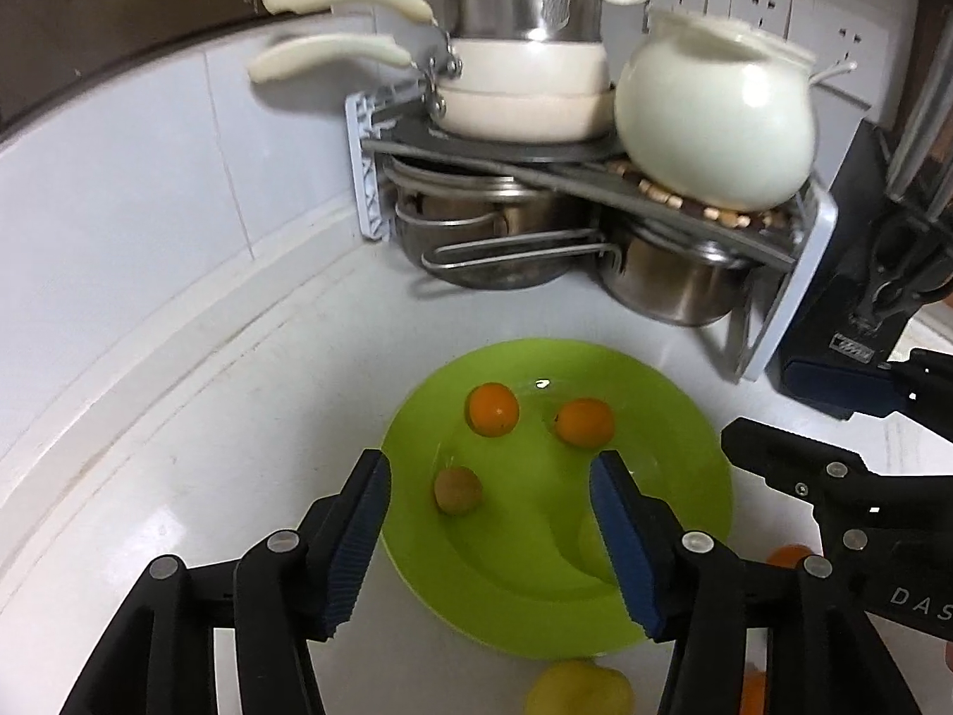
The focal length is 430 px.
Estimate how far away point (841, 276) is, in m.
0.241
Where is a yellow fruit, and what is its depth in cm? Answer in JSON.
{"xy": [576, 704], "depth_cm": 13.4}
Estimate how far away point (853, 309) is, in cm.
24.6
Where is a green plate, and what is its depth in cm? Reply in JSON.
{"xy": [677, 434], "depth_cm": 27.3}
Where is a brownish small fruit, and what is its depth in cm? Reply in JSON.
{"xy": [456, 491], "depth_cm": 23.0}
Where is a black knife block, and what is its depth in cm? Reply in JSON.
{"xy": [843, 310], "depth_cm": 25.1}
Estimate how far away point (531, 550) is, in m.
0.227
